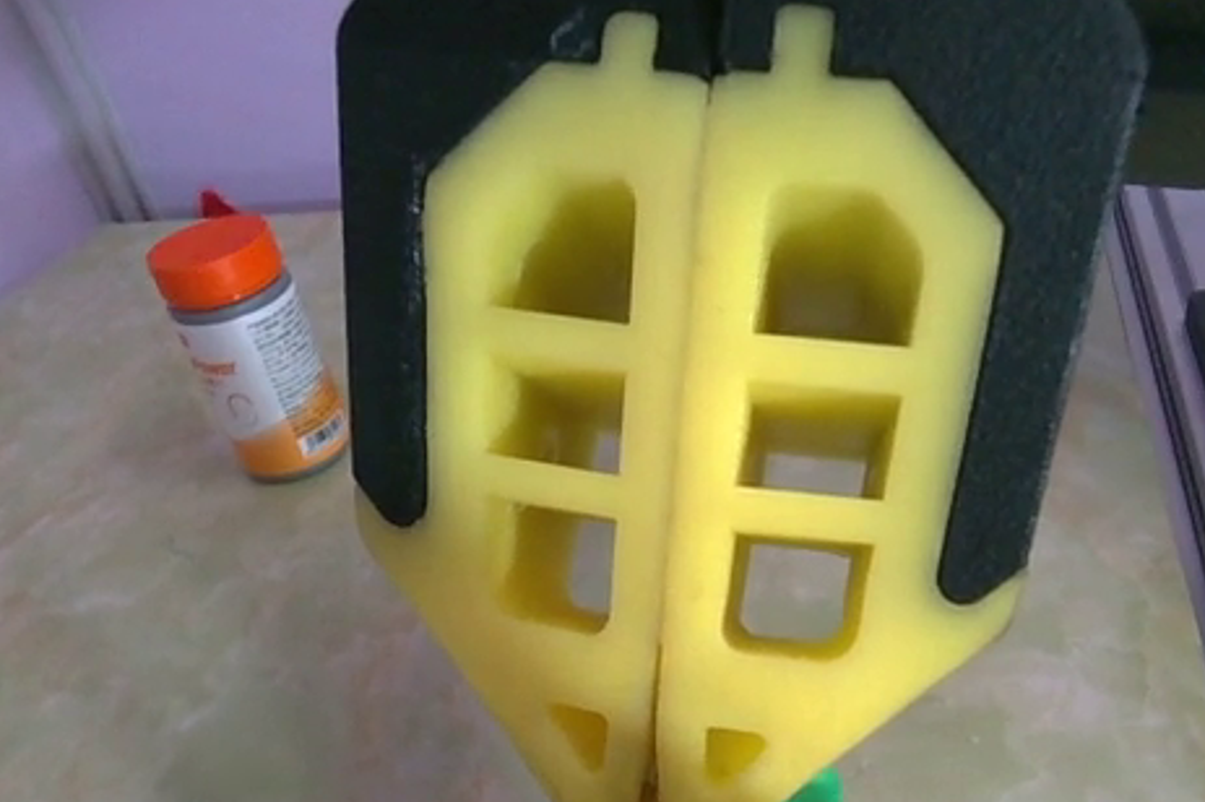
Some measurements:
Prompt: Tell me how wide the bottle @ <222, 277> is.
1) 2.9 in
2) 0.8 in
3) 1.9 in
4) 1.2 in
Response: 3

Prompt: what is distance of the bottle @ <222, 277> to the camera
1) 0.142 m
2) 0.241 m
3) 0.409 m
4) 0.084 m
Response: 3

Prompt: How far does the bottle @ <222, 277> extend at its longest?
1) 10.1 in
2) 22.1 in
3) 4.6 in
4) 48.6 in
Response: 3

